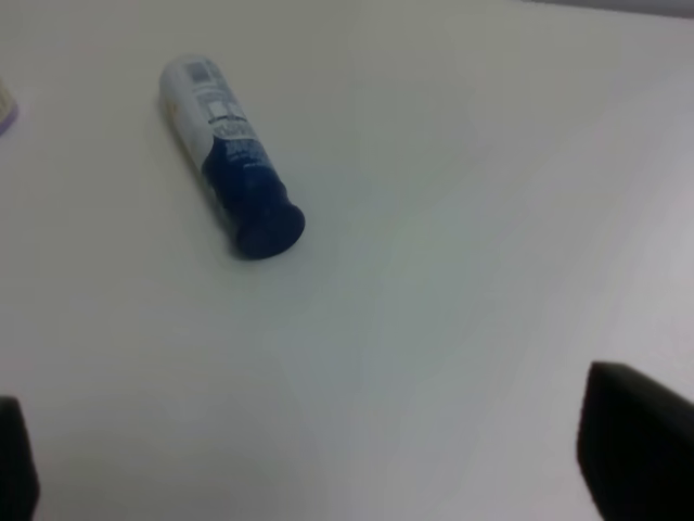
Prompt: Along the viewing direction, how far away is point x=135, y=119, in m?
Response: It's 0.536 metres away.

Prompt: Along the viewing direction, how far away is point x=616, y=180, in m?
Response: It's 0.491 metres away.

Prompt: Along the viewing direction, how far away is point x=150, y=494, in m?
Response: It's 0.371 metres away.

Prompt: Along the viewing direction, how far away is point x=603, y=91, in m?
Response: It's 0.544 metres away.

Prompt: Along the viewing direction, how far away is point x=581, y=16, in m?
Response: It's 0.598 metres away.

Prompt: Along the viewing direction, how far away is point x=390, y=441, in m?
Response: It's 0.384 metres away.

